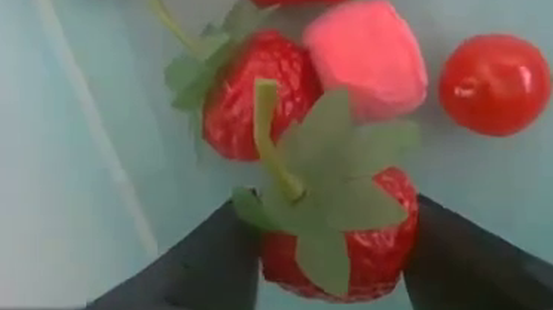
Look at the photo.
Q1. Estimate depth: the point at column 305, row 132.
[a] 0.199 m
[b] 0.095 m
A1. b

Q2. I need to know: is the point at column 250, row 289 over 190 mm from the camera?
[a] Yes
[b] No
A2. b

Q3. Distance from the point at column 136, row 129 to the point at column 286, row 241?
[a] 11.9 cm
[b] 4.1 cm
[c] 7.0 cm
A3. c

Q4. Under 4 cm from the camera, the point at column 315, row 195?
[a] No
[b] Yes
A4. a

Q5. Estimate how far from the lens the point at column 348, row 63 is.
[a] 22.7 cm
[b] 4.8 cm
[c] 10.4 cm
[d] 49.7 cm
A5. c

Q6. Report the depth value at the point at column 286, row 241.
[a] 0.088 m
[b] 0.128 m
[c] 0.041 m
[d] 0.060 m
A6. a

